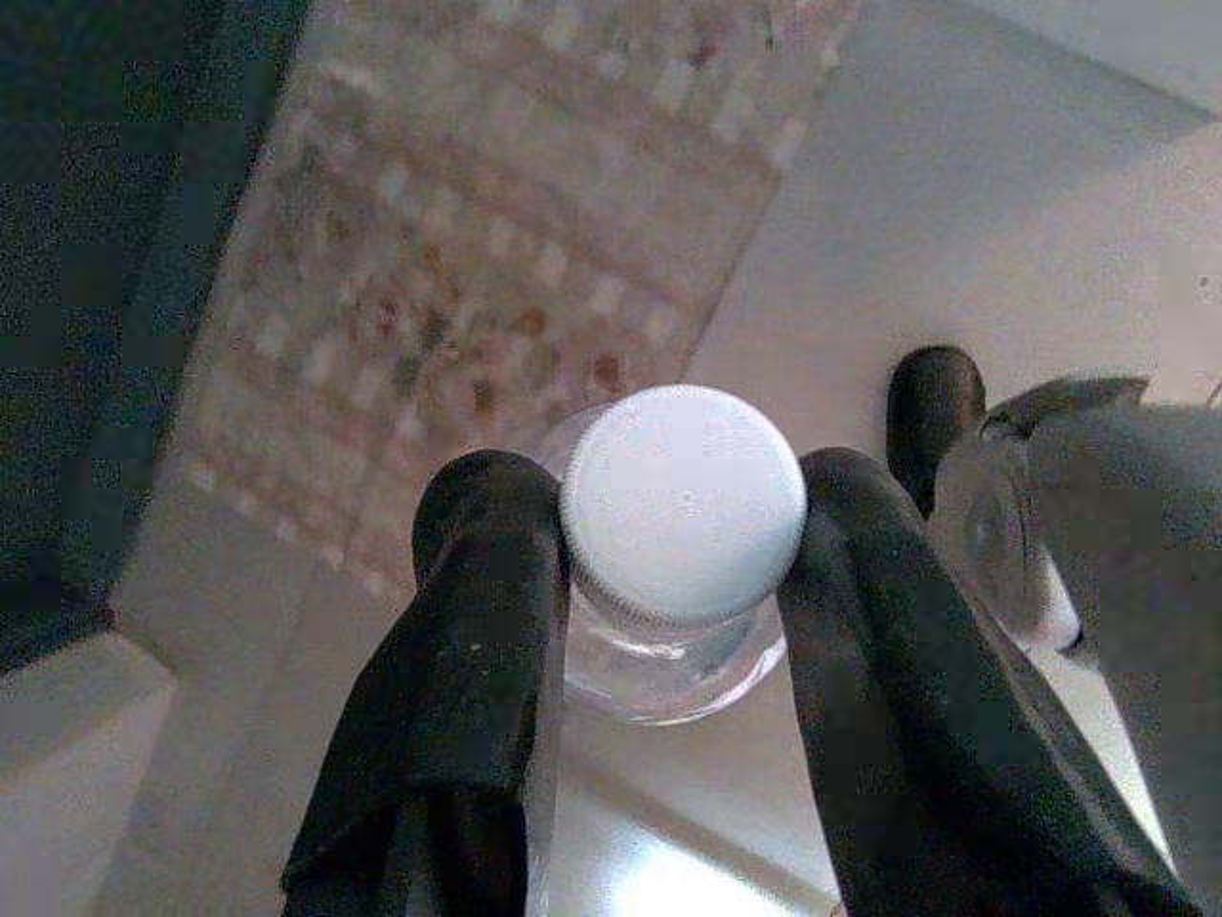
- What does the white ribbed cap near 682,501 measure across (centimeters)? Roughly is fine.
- About 3 cm
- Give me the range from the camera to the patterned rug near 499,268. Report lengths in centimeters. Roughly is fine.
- About 66 cm
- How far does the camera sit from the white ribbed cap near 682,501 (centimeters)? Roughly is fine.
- About 9 cm
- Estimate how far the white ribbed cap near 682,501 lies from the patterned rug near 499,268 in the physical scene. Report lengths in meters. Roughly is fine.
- About 0.60 m
